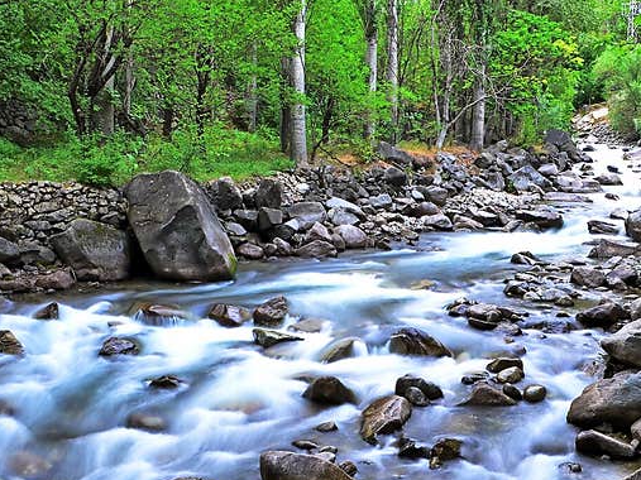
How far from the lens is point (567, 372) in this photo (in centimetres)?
765

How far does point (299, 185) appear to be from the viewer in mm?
16863

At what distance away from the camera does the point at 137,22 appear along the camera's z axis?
44.1ft

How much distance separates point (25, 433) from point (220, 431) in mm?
1809

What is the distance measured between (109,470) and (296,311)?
173 inches

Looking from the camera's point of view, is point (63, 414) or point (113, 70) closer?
point (63, 414)

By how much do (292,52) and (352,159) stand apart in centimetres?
379

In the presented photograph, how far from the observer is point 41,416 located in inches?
290

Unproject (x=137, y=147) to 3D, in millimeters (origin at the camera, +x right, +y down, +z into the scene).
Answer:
(-3403, -1730, 14101)

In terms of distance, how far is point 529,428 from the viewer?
6418 millimetres

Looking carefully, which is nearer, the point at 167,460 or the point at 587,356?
the point at 167,460

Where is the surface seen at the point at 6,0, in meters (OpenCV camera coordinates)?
(-5.90, -4.52, 14.52)

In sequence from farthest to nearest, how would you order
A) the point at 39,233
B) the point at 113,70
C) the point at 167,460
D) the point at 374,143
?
the point at 374,143
the point at 113,70
the point at 39,233
the point at 167,460

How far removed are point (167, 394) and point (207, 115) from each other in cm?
1042

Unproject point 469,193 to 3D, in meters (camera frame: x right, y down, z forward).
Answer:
(4.24, -1.31, 20.69)

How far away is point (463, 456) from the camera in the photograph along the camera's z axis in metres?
5.97

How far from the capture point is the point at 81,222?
39.1 ft

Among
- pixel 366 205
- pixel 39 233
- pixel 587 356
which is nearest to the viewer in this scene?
pixel 587 356

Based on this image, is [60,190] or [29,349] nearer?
[29,349]

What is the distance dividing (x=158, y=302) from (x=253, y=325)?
5.30ft

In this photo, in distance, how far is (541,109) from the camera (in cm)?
2801

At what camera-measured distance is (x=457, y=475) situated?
225 inches

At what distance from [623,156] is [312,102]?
1699 centimetres
